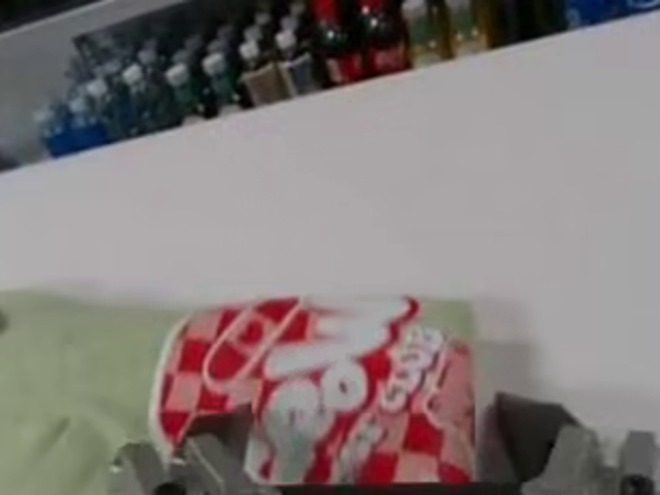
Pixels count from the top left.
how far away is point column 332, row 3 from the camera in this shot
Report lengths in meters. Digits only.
1.158
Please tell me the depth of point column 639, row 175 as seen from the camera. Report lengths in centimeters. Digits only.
27.8
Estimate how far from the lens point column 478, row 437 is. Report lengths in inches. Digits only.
8.7
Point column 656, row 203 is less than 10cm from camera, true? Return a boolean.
false
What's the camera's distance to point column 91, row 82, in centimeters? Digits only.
130.7
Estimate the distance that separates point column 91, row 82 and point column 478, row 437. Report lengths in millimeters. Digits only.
1240
